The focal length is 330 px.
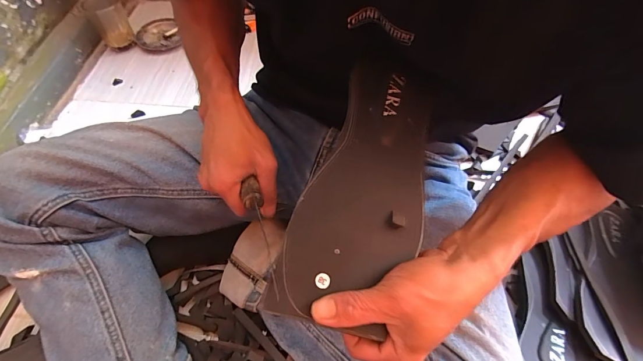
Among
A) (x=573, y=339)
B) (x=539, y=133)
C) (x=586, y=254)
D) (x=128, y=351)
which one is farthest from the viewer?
(x=539, y=133)

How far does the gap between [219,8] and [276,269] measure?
28.9 cm

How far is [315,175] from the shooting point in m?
0.268

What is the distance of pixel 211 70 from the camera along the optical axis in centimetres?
33.3

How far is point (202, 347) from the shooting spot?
15.76 inches

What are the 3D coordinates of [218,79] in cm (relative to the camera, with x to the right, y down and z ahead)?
(-10.4, -10.2, 33.1)

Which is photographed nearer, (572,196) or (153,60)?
(572,196)

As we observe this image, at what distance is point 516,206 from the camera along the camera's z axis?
26.4cm

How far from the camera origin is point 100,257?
1.127 ft

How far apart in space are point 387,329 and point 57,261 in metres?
0.326

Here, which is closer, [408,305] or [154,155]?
[408,305]

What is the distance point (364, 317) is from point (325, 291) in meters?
0.035

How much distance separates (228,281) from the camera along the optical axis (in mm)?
423

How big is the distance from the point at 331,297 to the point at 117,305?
0.799 feet

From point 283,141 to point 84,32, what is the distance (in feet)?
1.965

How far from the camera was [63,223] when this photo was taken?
0.333m

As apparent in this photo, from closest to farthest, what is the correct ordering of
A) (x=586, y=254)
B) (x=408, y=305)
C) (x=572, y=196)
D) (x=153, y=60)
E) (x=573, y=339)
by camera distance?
1. (x=408, y=305)
2. (x=572, y=196)
3. (x=573, y=339)
4. (x=586, y=254)
5. (x=153, y=60)

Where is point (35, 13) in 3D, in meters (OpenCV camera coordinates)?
(-0.557, -0.326, 0.638)

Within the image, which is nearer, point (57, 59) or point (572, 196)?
point (572, 196)

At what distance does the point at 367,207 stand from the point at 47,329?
0.335 m

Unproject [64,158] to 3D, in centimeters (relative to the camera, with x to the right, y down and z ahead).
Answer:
(-26.6, -2.3, 33.9)

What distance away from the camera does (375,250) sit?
0.257 m

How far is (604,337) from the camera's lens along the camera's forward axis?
36.0 centimetres
